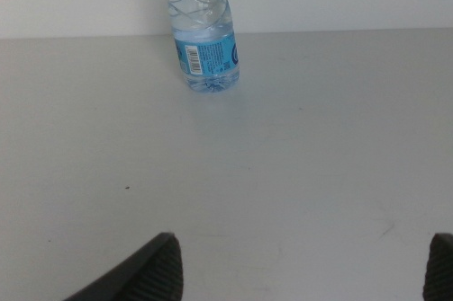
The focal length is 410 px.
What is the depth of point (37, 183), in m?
0.355
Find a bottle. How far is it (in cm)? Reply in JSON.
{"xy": [198, 7], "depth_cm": 41.2}
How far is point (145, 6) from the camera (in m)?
0.592
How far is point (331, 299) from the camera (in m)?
0.255
